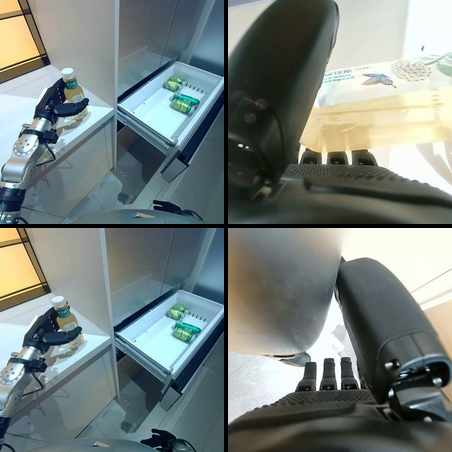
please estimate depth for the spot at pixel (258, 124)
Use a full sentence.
The spot at pixel (258, 124) is at a depth of 4.8 centimetres.
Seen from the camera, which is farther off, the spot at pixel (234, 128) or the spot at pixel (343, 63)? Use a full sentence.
Of the pair the spot at pixel (234, 128) and the spot at pixel (343, 63), the one farther out is the spot at pixel (343, 63).
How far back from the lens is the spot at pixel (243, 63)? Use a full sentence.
The estimated depth of the spot at pixel (243, 63) from the camera is 5.3 centimetres.
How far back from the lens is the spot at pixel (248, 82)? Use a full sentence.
Measured from the camera, the spot at pixel (248, 82) is 5.0 centimetres away.
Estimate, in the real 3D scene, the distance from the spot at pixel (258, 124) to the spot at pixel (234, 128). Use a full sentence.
Measured point to point, the spot at pixel (258, 124) and the spot at pixel (234, 128) are 0.7 centimetres apart.
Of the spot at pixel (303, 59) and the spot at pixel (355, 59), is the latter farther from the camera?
yes
